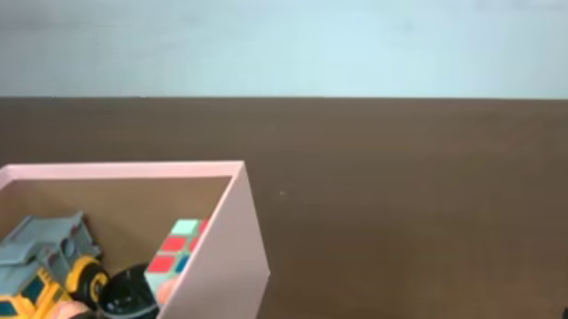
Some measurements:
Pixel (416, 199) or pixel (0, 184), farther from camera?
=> pixel (416, 199)
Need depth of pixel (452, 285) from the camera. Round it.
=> 31 cm
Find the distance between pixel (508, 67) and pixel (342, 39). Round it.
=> 22 cm
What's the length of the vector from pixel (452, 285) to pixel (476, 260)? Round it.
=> 3 cm
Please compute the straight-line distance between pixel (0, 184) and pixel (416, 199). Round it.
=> 34 cm
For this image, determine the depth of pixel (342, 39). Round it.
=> 60 cm
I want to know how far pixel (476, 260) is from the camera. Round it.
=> 33 cm
